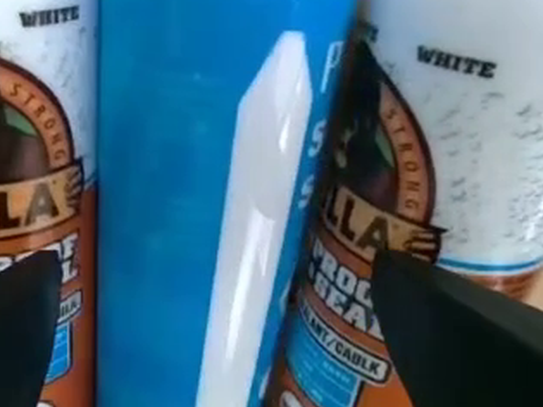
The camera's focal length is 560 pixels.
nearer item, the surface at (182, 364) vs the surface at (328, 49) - the surface at (328, 49)
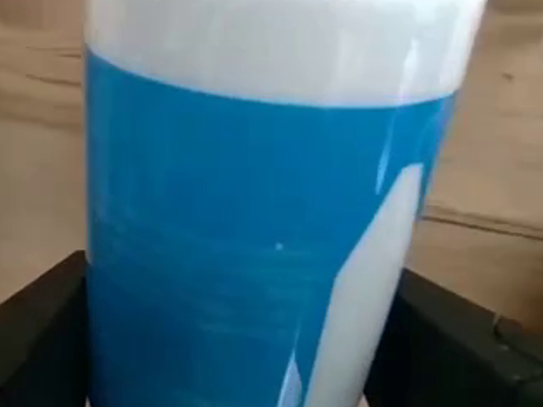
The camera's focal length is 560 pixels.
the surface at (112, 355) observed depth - 3.1 inches
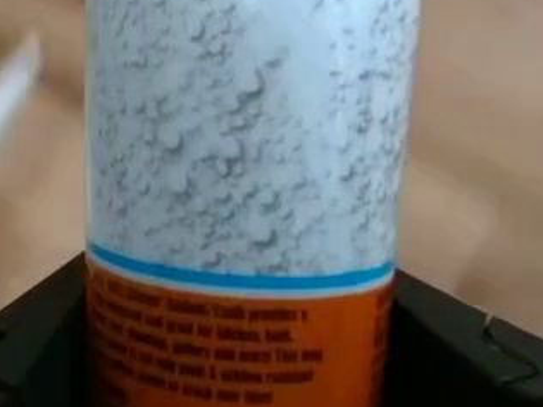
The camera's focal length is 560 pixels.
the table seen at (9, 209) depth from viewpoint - 9.6 inches
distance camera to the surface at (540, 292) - 8.2 inches
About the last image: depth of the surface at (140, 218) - 2.7 inches
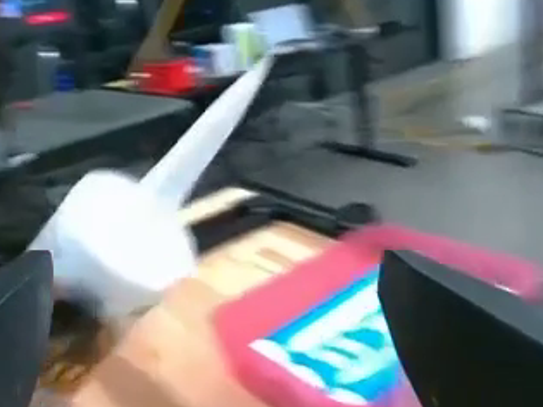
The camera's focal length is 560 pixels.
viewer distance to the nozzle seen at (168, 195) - 7.7 inches
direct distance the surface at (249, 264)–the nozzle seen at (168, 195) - 23.4 inches
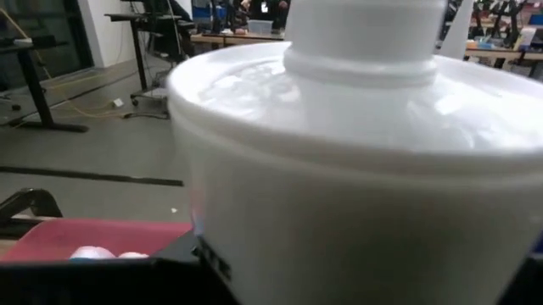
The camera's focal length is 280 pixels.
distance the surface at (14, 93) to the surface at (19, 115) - 31.0 inches
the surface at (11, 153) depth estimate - 85.0 inches
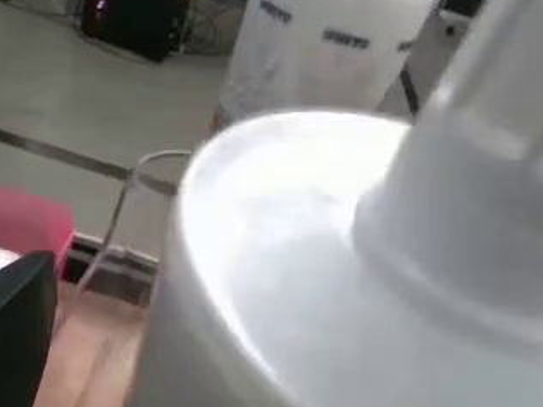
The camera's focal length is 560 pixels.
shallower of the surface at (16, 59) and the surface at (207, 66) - the surface at (16, 59)
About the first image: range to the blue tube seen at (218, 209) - 4.1 inches
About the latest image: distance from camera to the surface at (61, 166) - 69.0 inches
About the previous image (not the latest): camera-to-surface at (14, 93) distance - 126.3 inches
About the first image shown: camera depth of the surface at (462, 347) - 3.4 inches
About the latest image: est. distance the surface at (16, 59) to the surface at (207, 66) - 36.8 inches
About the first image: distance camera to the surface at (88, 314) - 5.1 inches
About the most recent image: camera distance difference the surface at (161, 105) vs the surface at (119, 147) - 13.2 inches
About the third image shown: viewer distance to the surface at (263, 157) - 2.6 inches
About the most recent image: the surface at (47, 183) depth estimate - 65.3 inches
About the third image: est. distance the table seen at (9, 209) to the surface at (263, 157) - 8.4 inches
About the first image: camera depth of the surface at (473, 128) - 3.8 inches
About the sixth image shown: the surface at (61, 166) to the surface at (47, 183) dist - 4.4 inches
